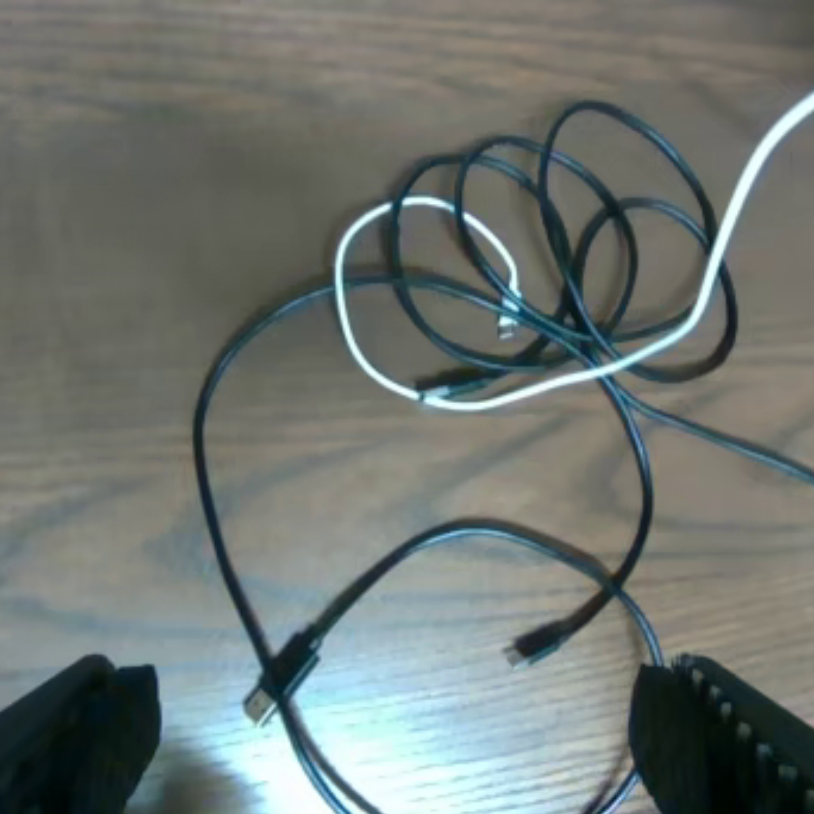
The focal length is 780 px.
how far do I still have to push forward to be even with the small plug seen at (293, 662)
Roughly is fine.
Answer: 8 inches
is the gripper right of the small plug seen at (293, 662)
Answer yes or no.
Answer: yes
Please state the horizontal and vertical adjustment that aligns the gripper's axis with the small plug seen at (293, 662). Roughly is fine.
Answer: left by 2 inches, down by 7 inches
